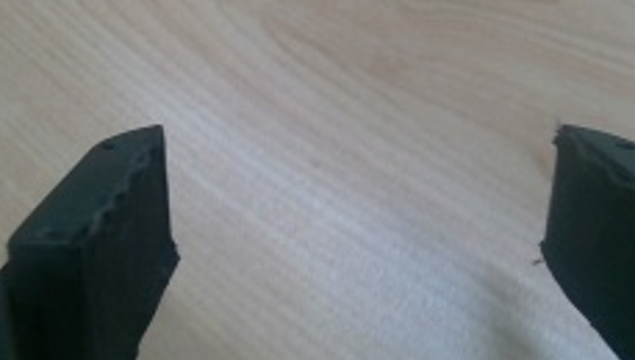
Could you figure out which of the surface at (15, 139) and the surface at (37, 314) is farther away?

the surface at (15, 139)

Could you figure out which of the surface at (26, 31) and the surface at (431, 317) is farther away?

the surface at (26, 31)

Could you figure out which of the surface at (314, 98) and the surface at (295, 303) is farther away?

the surface at (314, 98)

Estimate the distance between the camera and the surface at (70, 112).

168 millimetres

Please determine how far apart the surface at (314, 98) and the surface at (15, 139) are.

85 millimetres

